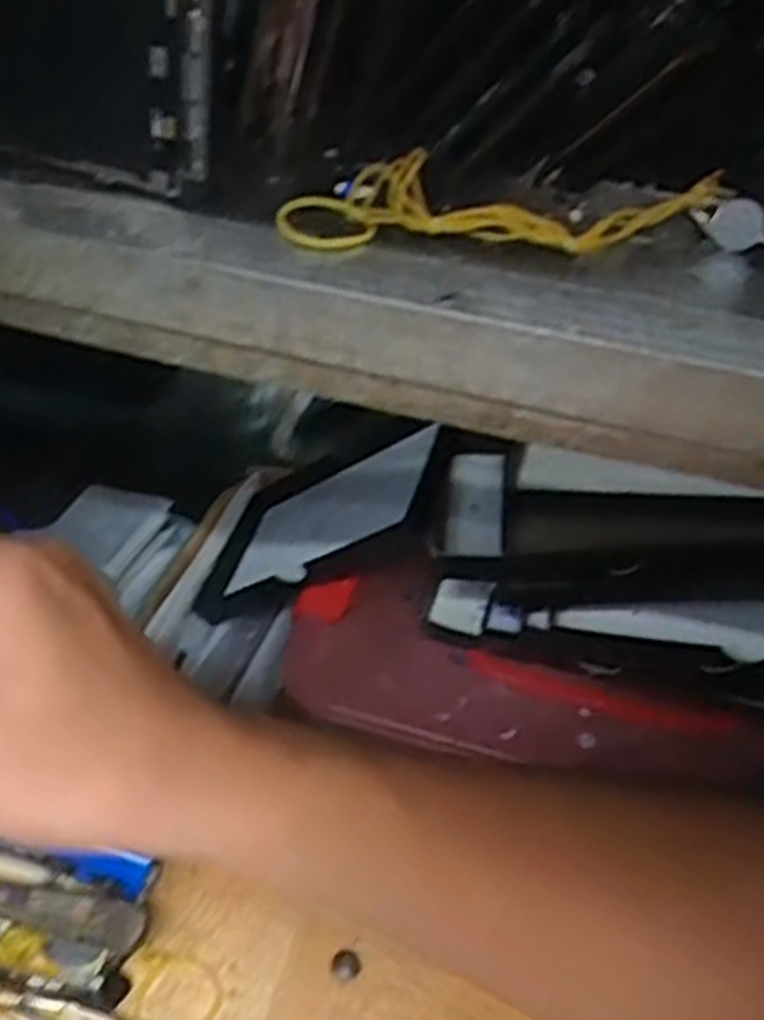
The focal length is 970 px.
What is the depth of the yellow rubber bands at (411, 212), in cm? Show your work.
Opposite edges: (287, 201), (714, 204)
Physical span ≈ 12.4 cm
Apparent span = sqrt((714 - 287)^2 + (204 - 201)^2) = 427 px
Distance from the camera = focal length * physical span / apparent span = 970 * 12.4 / 427 = 28.2 cm
